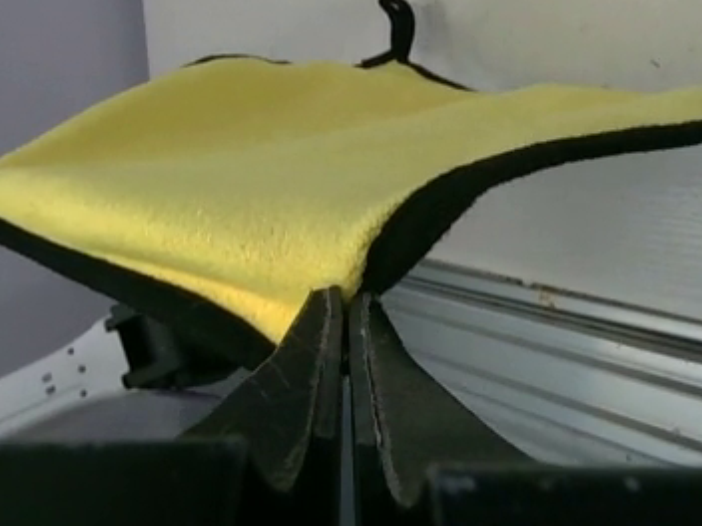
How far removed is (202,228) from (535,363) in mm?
333

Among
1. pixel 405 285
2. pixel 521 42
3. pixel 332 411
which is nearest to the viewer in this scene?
pixel 332 411

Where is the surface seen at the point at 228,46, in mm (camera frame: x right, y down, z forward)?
(-112, -198, 706)

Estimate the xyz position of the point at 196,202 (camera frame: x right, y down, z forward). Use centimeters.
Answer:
(-3.8, -1.5, 19.1)

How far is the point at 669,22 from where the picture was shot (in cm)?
37.1

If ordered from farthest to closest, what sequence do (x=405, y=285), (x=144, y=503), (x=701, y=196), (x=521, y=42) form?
(x=405, y=285)
(x=521, y=42)
(x=701, y=196)
(x=144, y=503)

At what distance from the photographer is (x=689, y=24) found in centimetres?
36.3

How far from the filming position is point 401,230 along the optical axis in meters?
0.159

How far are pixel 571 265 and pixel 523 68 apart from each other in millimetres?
117

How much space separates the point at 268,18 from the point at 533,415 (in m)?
0.383

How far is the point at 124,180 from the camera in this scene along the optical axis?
224 millimetres

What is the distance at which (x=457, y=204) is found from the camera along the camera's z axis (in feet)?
0.574

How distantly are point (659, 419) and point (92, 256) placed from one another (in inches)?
12.51

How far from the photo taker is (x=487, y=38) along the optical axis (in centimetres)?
46.4

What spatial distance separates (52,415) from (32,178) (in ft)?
1.343

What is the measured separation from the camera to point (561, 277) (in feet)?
1.502

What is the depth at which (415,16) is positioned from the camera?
507 mm

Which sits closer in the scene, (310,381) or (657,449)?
(657,449)

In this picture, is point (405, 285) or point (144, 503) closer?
point (144, 503)

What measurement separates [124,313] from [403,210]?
487 millimetres

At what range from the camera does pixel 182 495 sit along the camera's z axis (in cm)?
3.3

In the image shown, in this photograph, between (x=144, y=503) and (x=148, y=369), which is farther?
(x=148, y=369)

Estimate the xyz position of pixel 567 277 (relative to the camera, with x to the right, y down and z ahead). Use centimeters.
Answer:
(12.5, 0.8, 45.5)
